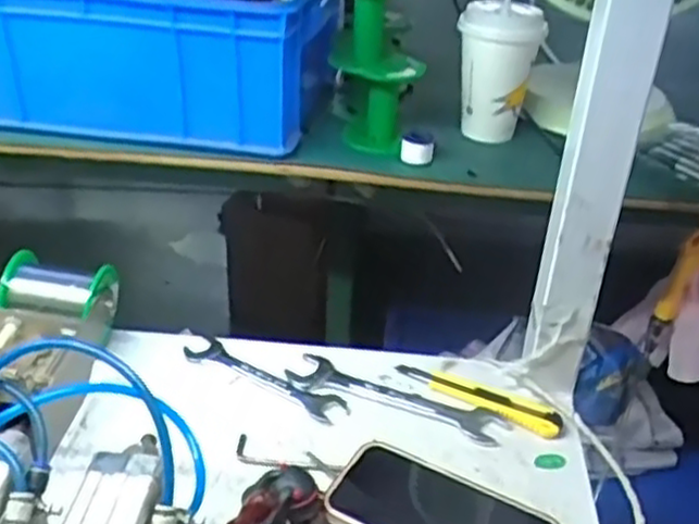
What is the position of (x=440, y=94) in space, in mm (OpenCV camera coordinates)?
(94, -173, 807)

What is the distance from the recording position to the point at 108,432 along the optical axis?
1.887ft

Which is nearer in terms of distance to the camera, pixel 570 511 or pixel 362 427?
pixel 570 511

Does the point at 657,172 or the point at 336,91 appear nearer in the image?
the point at 657,172

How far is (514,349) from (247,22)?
1.838ft

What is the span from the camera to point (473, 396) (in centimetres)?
62.8

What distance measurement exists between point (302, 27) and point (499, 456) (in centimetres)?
38.8

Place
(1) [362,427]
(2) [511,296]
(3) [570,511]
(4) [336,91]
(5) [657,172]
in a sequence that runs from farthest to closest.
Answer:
(2) [511,296]
(4) [336,91]
(5) [657,172]
(1) [362,427]
(3) [570,511]

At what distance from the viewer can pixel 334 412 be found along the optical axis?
2.028 feet

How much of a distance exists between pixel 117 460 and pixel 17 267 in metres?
0.269

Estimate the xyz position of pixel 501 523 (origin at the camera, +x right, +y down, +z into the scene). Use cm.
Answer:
(10.3, 17.6, 52.6)

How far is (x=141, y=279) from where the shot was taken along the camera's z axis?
1802 millimetres

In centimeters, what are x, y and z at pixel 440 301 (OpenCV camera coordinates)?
(13.3, 5.8, 114.2)

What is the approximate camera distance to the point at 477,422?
1.993ft

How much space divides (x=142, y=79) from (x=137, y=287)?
120.5 centimetres

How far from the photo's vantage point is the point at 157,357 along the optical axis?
0.657 metres

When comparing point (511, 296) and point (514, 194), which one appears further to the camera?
point (511, 296)

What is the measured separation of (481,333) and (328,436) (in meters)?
0.627

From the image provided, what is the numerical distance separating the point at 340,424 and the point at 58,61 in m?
0.377

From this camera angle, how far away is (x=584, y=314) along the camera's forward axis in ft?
1.946

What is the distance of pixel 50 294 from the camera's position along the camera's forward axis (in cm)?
63.7

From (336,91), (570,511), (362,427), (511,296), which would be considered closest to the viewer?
(570,511)

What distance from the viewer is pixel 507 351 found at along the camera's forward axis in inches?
39.03
